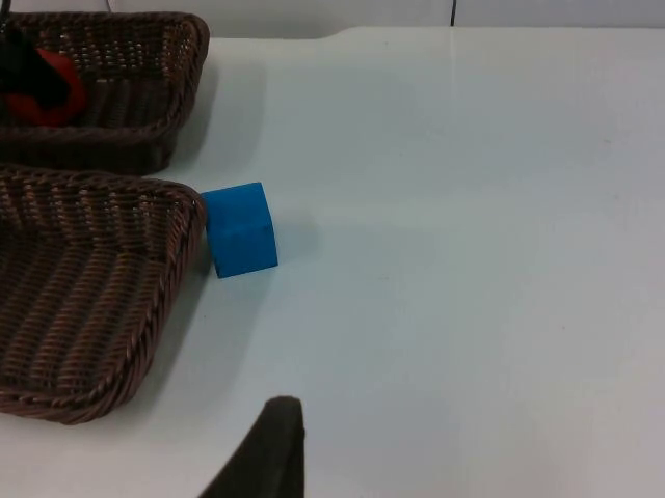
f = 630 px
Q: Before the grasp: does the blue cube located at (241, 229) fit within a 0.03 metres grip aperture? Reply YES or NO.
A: NO
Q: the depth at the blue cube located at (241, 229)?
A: About 466 millimetres
